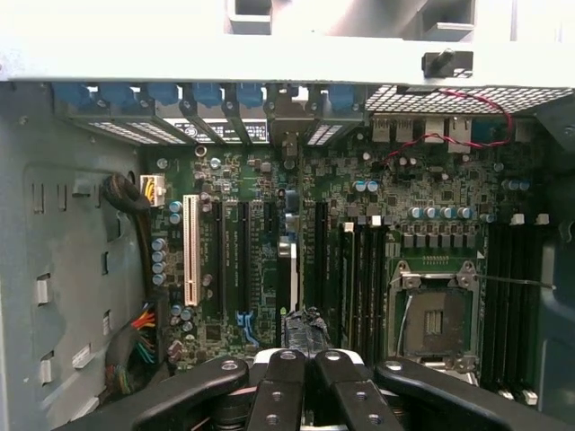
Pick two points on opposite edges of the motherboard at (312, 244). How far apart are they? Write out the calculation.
Physical size ≈ 27.3 cm
Endpoints: (152, 244), (489, 246)
Size in pixels = √((489 − 152)² + (246 − 244)²) = 337 px
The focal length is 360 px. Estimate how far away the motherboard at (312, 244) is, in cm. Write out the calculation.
Distance = focal length × physical size / size in pixels = 360 × 27.3 / 337 = 29.2 cm
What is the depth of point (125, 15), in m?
0.28
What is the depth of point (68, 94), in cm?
16.1
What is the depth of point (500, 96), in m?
0.20
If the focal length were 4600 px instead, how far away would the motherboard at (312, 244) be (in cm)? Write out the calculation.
Distance = focal length × physical size / size in pixels = 4600 × 27.3 / 337 = 372.6 cm
